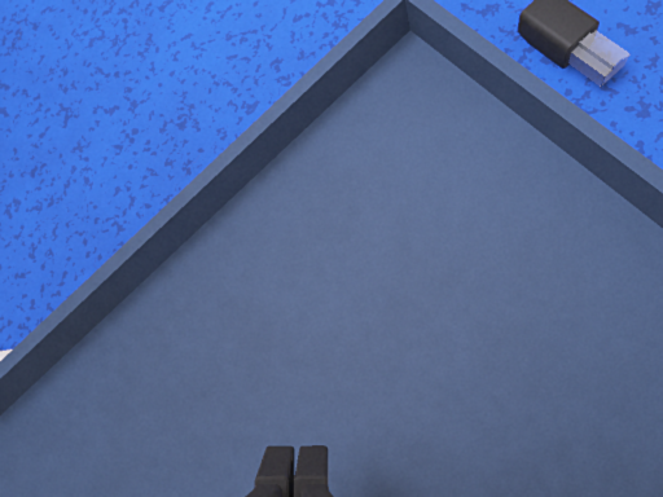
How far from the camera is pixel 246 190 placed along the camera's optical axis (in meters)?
0.213

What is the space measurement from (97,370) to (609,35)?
0.769 feet

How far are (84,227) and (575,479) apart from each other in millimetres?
212

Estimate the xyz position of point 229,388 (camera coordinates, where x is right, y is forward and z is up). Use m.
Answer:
(-0.037, 0.194, -0.052)

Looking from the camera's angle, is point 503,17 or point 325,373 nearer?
point 325,373

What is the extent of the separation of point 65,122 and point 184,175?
0.074 m

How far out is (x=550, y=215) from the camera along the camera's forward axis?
181 millimetres

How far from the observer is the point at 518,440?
0.546 ft

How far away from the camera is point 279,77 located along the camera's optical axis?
0.227 m

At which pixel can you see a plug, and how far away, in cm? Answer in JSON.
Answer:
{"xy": [570, 39], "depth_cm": 18.4}

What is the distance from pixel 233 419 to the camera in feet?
0.626

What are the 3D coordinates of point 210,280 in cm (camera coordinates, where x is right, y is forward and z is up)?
(-4.8, 20.7, -1.2)

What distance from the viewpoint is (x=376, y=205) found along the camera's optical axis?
0.649 feet

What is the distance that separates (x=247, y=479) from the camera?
0.604 feet

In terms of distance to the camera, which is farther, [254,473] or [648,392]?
[254,473]

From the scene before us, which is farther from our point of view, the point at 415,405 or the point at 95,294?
the point at 95,294

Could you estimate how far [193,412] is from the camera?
19.5 cm

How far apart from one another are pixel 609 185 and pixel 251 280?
0.431 ft
